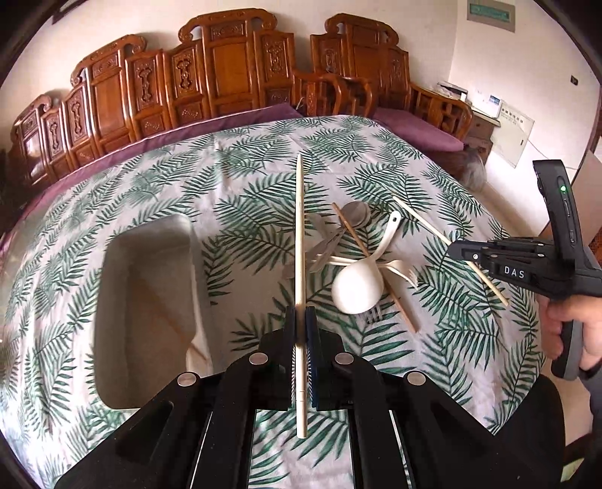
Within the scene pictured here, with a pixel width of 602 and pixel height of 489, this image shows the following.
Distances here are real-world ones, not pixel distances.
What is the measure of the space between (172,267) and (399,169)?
1.486ft

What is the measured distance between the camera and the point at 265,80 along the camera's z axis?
963mm

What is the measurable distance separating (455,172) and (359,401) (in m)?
1.386

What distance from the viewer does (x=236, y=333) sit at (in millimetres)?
215

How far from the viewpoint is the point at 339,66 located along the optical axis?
100.3cm

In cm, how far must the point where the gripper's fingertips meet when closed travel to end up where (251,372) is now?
6.1

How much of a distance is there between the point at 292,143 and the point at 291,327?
18.81 inches

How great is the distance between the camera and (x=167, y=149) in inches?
19.47

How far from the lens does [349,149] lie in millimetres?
480

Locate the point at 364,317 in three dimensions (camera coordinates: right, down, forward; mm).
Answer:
(66, 64, 229)

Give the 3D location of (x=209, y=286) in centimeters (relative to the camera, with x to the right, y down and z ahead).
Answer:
(-10.4, 3.4, 24.9)

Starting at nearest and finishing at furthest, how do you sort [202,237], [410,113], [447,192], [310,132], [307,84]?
[202,237], [447,192], [310,132], [307,84], [410,113]

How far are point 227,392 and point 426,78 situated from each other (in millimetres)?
2034

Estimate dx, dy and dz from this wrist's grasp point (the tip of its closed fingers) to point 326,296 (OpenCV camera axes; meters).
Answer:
(0.028, 0.009, 0.114)

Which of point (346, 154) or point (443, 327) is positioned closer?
point (443, 327)

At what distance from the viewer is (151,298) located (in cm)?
23.1

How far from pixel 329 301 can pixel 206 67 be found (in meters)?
1.280

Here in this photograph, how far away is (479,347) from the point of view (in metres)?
0.197

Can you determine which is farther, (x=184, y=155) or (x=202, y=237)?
(x=184, y=155)

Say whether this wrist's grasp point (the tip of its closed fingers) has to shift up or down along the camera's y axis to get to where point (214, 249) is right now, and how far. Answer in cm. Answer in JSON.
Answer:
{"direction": "up", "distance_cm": 4.3}

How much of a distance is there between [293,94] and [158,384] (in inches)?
52.65

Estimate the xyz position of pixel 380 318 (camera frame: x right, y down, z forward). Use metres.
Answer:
(0.084, 0.065, 0.228)

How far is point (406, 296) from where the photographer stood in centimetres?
24.4

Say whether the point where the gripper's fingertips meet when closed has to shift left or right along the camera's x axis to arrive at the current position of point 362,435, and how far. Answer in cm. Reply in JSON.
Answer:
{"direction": "right", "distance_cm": 1.6}

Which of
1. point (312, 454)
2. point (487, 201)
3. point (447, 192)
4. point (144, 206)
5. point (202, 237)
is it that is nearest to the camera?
point (312, 454)

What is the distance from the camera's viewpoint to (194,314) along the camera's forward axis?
0.731ft

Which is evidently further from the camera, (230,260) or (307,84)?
(307,84)
